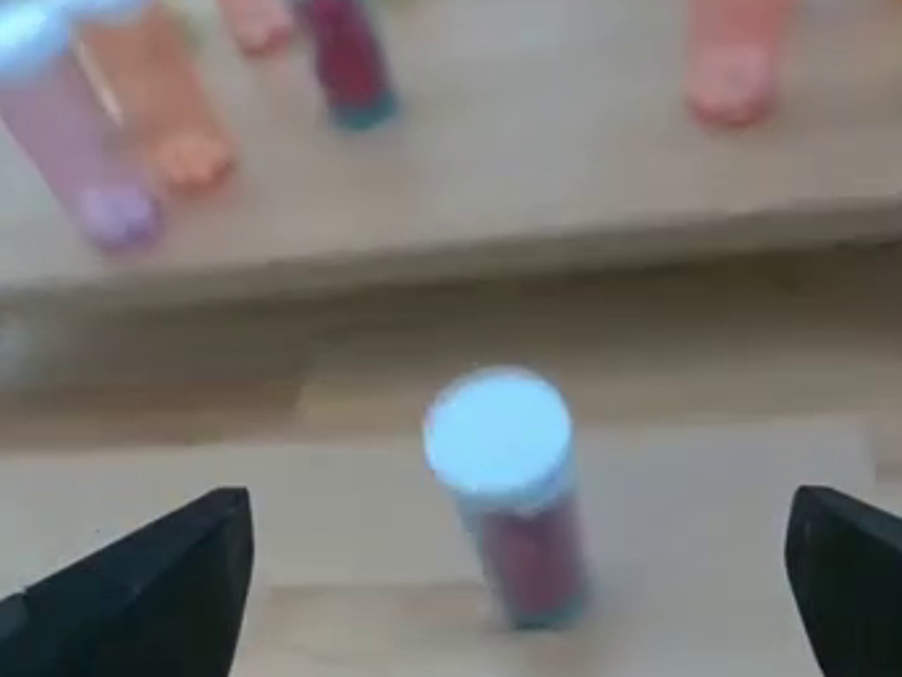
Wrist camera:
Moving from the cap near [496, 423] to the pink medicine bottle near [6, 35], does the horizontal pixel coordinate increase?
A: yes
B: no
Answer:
B
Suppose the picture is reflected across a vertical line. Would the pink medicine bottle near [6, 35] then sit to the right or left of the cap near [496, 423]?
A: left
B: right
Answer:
B
